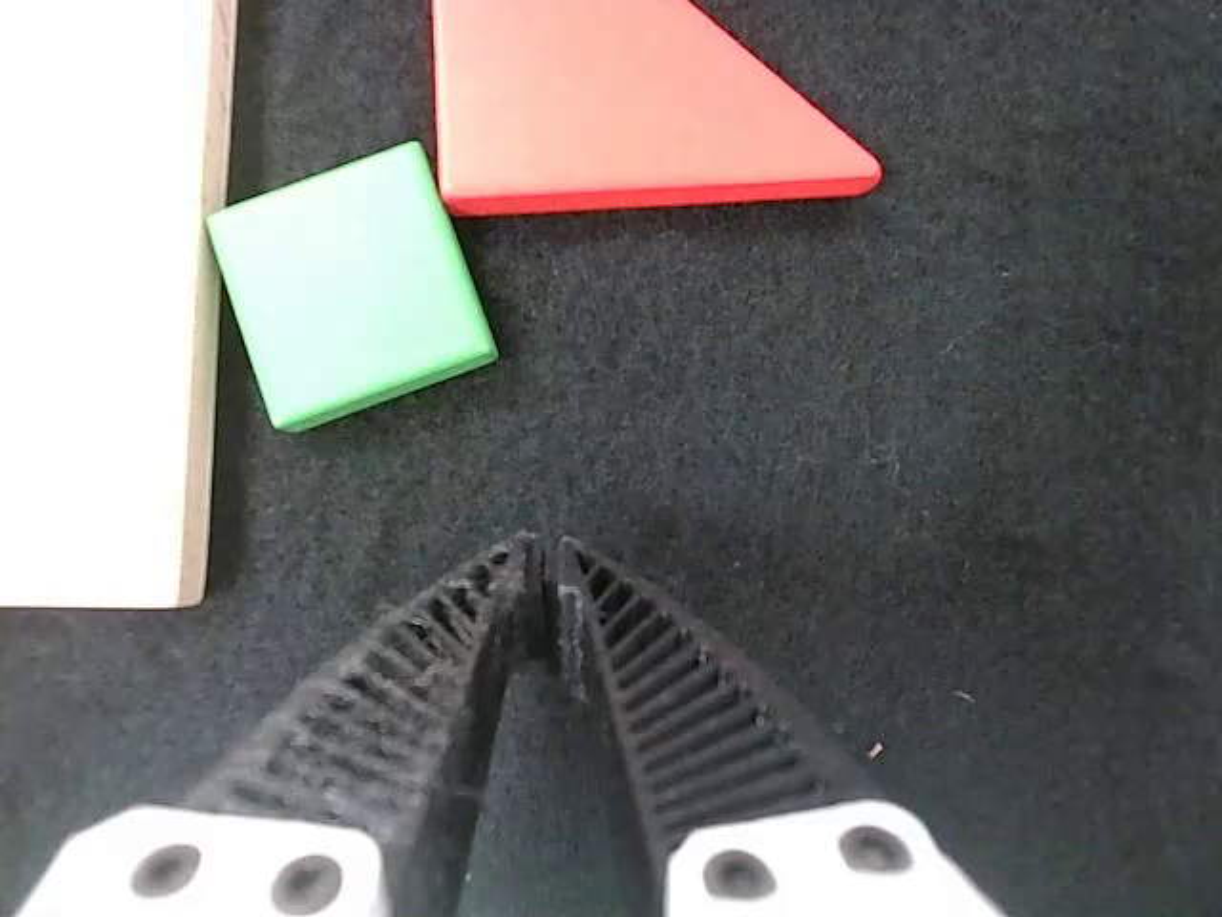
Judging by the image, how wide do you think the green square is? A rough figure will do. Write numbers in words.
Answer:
four centimetres
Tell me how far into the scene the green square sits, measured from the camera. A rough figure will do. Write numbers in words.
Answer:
fourteen centimetres
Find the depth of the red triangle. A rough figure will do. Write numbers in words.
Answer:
fifteen centimetres
